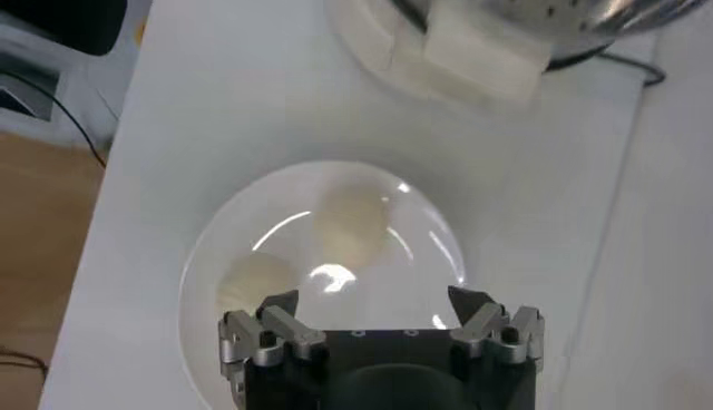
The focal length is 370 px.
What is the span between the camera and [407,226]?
41.2cm

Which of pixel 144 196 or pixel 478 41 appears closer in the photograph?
pixel 478 41

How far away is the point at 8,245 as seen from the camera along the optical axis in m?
1.000

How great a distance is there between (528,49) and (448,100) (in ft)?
0.670

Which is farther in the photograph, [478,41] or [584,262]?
[584,262]

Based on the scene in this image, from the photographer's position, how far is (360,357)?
147 millimetres

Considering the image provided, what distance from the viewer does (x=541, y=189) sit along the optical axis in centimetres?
46.0

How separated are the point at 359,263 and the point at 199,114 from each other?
230 mm

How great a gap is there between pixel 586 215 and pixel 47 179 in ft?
4.218

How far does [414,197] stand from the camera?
0.401 metres

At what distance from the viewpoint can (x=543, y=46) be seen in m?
0.229

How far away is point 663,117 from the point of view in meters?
0.462

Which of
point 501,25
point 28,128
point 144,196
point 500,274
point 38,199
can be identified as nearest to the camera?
point 501,25

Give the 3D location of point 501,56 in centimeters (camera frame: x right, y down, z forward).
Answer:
(8.9, -9.7, 22.7)

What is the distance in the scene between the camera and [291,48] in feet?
1.281

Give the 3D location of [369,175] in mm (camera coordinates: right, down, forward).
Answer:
(10, -38, 388)

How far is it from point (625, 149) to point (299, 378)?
532 mm

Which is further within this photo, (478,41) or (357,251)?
(357,251)

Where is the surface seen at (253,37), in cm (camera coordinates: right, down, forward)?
(-11.1, -18.3, 38.2)

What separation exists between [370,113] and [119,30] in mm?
721

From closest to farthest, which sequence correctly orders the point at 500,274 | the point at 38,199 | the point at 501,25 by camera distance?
the point at 501,25 → the point at 500,274 → the point at 38,199

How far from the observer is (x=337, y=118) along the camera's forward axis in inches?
15.90

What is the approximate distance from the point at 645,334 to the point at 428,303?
24.6 centimetres
